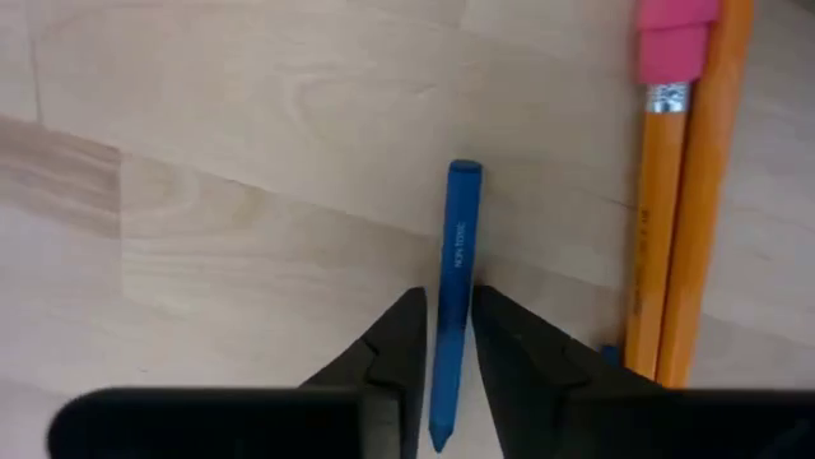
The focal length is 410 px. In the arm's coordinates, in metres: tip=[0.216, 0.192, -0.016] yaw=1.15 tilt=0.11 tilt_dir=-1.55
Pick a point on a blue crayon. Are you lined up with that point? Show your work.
Blue crayon: pixel (451, 274)
Where the gripper would land: (448, 301)
Error right in the picture ≈ 0.001 m
Error up in the picture ≈ 0.013 m
Picture right, in the arm's axes = (cos(yaw), sin(yaw)) = (cos(1.15), sin(1.15)) = (0.408, 0.913)
Picture up, in the arm's axes = (-sin(yaw), cos(yaw)) = (-0.913, 0.408)
Move = error right × picture right + error up × picture up = 0.001 × (0.408, 0.913) + 0.013 × (-0.913, 0.408) = (-0.011, 0.006) m
Goal = tip + move = (0.216, 0.192) + (-0.011, 0.006) = (0.205, 0.198) m
Distance to move = √((-0.011)² + 0.006²) = 0.013 m
Lined up (within 0.02 m)? 0.013 < 0.02, so yes
